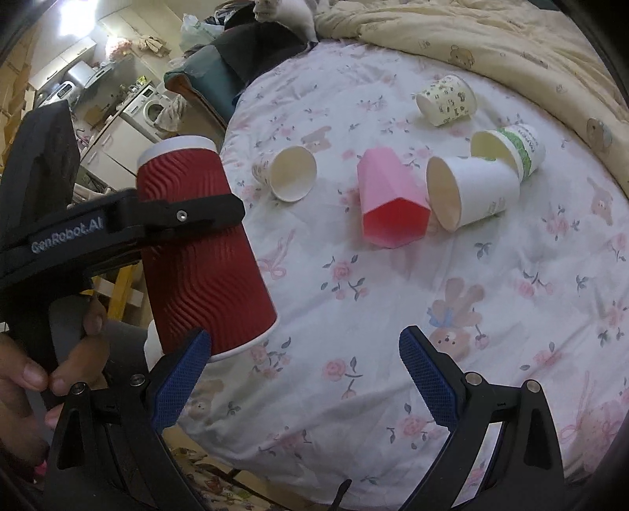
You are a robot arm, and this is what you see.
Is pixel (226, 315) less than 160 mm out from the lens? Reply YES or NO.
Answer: YES
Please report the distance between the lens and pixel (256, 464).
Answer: 176 mm, roughly.
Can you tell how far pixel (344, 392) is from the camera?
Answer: I'd estimate 188 mm.
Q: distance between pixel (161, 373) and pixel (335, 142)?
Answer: Roughly 352 mm.
